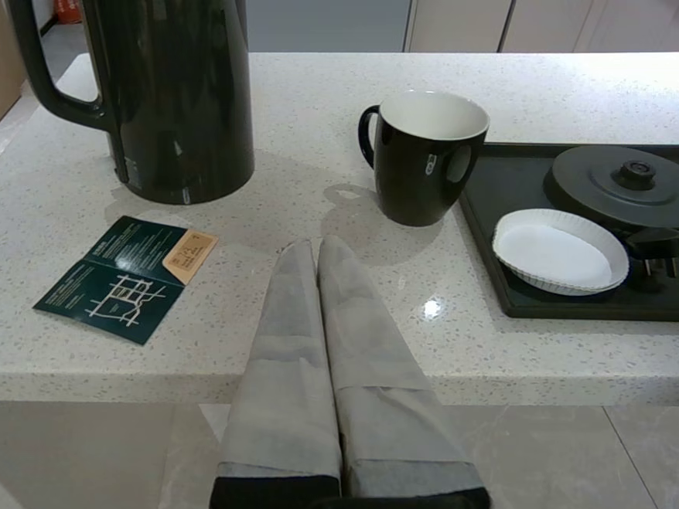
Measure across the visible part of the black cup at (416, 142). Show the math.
True size ≈ 12.0 cm
Opposite edges: (387, 216), (437, 92)
Apparent size = √((437 - 387)² + (216 - 92)²) = 134 px
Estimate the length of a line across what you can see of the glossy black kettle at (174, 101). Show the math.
True size ≈ 18.2 cm
Opposite edges: (41, 101), (250, 101)
Apparent size = 250 - 41 = 209 px
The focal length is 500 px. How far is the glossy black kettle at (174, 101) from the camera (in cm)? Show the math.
Depth = focal length × true size / apparent size = 500 × 18.2 / 209 = 43.5 cm
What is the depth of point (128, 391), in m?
0.356
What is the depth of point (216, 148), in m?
0.464
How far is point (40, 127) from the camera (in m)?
0.596
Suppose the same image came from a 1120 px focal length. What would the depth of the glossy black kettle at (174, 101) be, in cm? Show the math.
Depth = focal length × true size / apparent size = 1120 × 18.2 / 209 = 97.5 cm
